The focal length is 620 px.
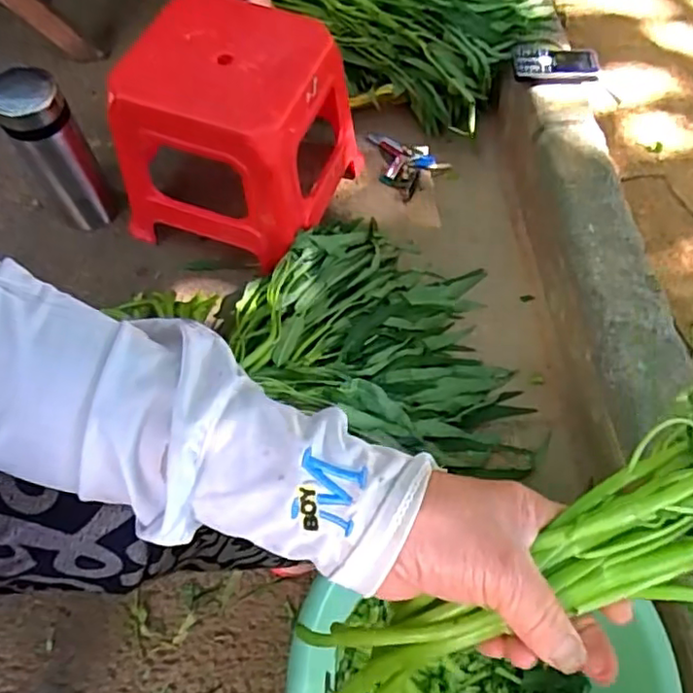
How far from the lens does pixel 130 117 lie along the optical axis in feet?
2.477

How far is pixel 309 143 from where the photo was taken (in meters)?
1.049

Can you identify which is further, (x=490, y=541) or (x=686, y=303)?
(x=686, y=303)

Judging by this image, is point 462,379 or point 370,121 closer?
point 462,379

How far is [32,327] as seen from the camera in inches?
10.53

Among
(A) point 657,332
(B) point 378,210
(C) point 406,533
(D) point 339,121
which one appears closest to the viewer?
(C) point 406,533

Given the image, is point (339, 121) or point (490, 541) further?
point (339, 121)

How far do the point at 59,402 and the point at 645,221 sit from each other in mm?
813

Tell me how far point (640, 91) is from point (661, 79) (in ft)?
0.144

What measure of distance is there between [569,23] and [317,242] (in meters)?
0.614

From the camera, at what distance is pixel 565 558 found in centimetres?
28.2

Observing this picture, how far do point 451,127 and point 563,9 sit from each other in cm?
31.6

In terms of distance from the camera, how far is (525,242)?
94.2 centimetres

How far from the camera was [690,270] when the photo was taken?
2.655 ft

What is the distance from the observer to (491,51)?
932 millimetres

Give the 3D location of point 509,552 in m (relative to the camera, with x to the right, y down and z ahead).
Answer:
(0.067, 0.085, 0.254)

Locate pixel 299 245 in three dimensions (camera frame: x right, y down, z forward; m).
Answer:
(-0.061, -0.135, 0.835)

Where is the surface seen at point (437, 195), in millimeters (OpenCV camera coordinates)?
(145, -238, 978)

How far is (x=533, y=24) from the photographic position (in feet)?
3.058

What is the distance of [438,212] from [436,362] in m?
0.276

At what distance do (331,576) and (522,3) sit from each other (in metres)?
0.955

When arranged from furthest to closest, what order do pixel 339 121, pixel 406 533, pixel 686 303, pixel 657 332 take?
pixel 339 121
pixel 686 303
pixel 657 332
pixel 406 533

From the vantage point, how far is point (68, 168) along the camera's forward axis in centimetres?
84.4
